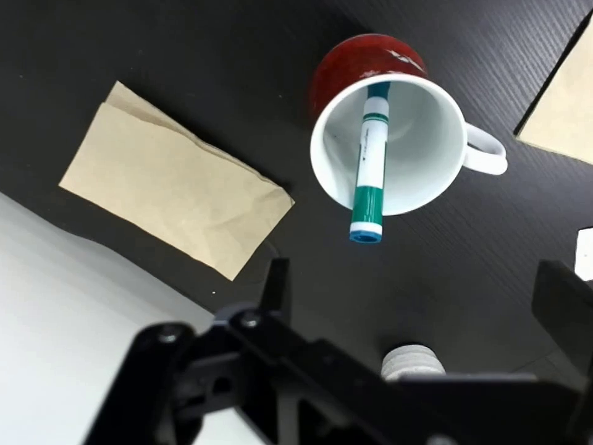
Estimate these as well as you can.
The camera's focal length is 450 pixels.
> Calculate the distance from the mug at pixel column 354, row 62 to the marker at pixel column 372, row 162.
6.2 centimeters
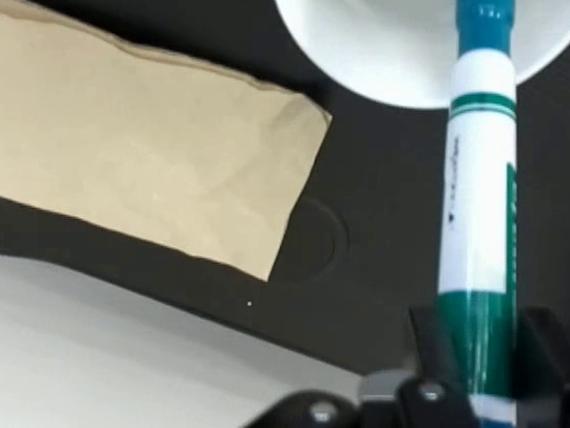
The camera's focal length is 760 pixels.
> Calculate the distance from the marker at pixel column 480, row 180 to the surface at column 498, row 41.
4.0 centimeters
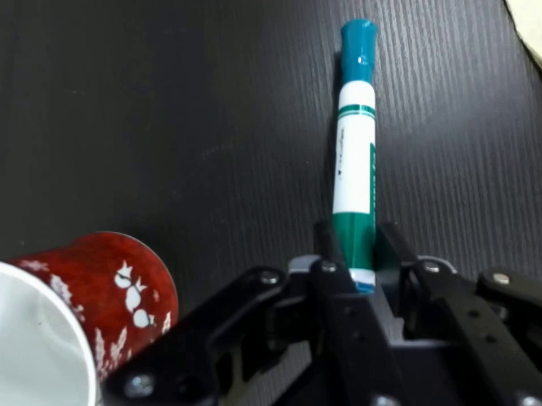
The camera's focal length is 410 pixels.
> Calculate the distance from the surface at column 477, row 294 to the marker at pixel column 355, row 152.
8.8 centimeters
